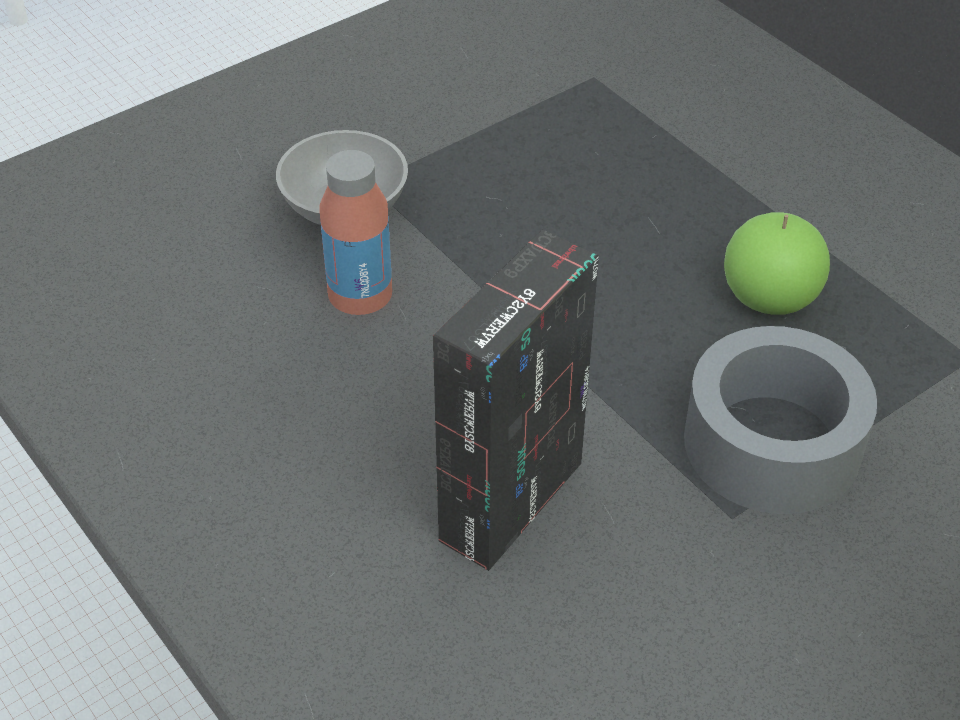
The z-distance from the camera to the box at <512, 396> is 29.8 inches.
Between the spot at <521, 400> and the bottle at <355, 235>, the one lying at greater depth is the bottle at <355, 235>.
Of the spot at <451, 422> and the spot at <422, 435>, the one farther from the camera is the spot at <422, 435>.
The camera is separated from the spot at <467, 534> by 32.7 inches.
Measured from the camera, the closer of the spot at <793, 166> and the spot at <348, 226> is the spot at <348, 226>.
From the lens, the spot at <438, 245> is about 40.5 inches away.
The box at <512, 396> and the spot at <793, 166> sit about 16.8 inches from each other.
